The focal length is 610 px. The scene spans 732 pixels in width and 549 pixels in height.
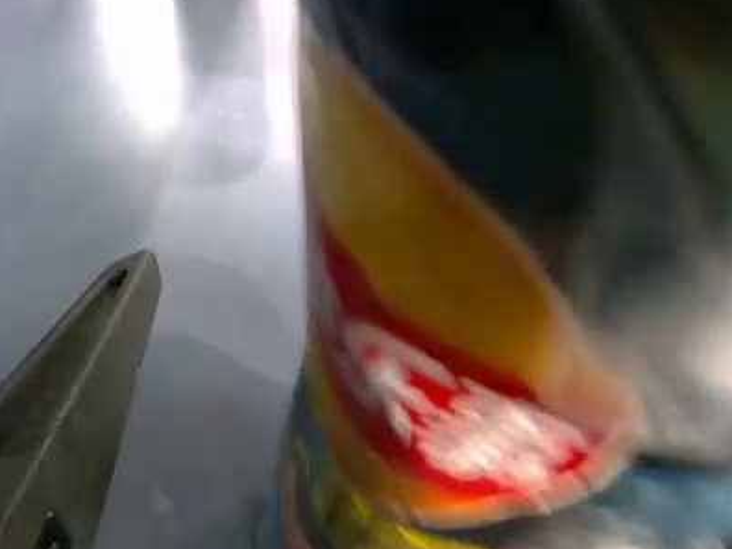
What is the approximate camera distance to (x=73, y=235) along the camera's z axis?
0.812ft

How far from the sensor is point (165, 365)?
21.5 cm

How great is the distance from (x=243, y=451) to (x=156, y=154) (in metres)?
0.155

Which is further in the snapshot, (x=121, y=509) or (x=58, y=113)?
(x=58, y=113)

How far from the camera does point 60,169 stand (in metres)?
0.271

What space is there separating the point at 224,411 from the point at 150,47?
0.231m

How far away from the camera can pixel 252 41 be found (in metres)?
0.352

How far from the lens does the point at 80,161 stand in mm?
276

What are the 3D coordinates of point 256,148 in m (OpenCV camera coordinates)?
(-0.053, -0.060, 0.293)

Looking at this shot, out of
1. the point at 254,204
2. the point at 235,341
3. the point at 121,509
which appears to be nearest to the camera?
the point at 121,509

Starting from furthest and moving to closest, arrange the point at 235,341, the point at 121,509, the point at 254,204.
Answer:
the point at 254,204 > the point at 235,341 > the point at 121,509

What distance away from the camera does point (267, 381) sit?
216mm

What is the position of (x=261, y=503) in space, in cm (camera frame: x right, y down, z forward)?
(-3.3, 7.4, 18.9)

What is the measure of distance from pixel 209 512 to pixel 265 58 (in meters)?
0.252

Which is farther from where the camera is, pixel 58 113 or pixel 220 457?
pixel 58 113

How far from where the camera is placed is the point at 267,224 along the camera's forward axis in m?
0.263

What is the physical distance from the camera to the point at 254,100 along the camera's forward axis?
0.317 meters

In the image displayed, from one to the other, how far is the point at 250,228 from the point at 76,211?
0.244 ft

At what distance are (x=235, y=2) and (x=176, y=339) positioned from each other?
24.9 cm

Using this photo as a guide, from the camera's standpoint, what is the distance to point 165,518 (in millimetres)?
182

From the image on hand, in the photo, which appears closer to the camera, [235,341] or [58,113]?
[235,341]

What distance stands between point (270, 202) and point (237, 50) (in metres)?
0.123

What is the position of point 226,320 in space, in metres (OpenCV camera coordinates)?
(-0.053, 0.018, 0.230)
